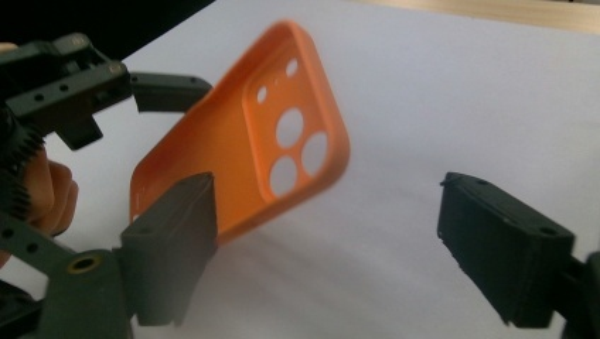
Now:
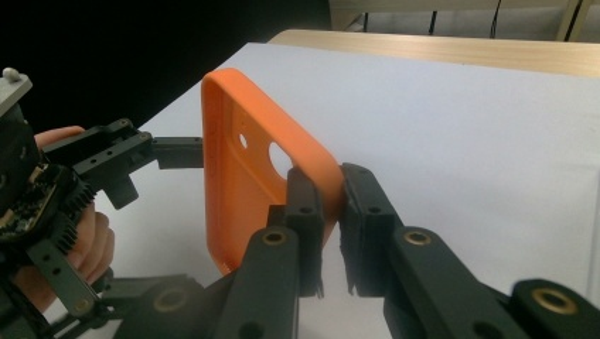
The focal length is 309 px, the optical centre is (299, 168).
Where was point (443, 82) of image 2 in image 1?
[449, 34]
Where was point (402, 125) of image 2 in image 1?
[403, 75]
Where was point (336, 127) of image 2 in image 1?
[330, 75]
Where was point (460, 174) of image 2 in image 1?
[465, 127]
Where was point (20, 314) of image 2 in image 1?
moved
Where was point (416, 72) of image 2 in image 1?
[420, 23]
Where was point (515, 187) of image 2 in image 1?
[524, 142]
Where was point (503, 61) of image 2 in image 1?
[511, 19]
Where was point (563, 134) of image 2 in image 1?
[577, 92]
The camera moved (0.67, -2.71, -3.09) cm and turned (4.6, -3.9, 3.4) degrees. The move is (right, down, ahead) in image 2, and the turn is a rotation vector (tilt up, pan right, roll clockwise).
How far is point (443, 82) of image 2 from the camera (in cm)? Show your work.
Match in image 1: (449, 34)
Lens distortion: small
Corrected for the turn = (449, 34) rotated by (-4.6, 3.9, -3.4) degrees = (463, 49)
Parallax in y = 49 − 82 = -33 px
Pixels from centre = 49 − 168 = -119 px
Depth = (focal length × move down − pixels from centre × move ahead) / parallax = (309 × (-2.71) − (-119) × (-3.09)) / (-33) = (-837.39 − 367.71) / (-33) = -1205.1 / (-33) = 36.5 cm
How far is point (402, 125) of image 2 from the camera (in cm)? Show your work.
Match in image 1: (403, 75)
Lens distortion: small
Corrected for the turn = (403, 75) rotated by (-4.6, 3.9, -3.4) degrees = (419, 93)
Parallax in y = 93 − 125 = -32 px
Pixels from centre = 93 − 168 = -75 px
Depth = (focal length × move down − pixels from centre × move ahead) / parallax = (309 × (-2.71) − (-75) × (-3.09)) / (-32) = (-837.39 − 231.75) / (-32) = -1069.14 / (-32) = 33.4 cm
